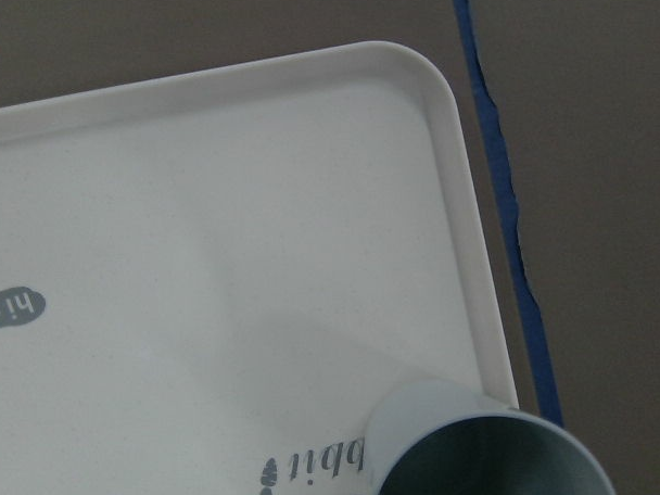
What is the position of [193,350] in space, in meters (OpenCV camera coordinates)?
(-0.060, 0.045, 0.220)

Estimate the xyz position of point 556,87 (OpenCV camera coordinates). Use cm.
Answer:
(10.5, -7.4, 23.4)

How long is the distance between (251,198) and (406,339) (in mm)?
94

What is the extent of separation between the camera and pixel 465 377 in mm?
226

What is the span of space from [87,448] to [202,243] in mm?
101

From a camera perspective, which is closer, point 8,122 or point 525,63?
point 8,122

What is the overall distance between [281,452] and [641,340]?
173 millimetres

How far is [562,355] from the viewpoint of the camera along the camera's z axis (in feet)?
0.758

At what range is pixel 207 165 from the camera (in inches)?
8.77

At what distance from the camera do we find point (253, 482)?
8.67 inches

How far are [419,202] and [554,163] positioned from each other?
0.066m

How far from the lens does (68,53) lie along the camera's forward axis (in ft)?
0.724

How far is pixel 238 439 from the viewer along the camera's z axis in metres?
0.220

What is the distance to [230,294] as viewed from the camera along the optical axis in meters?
0.222

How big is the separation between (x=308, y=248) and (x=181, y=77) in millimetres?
90

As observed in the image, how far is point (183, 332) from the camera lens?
220mm

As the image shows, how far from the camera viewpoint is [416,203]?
0.228 metres

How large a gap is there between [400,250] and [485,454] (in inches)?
3.95

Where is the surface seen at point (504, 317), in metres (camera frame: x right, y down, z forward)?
(0.080, 0.032, 0.230)
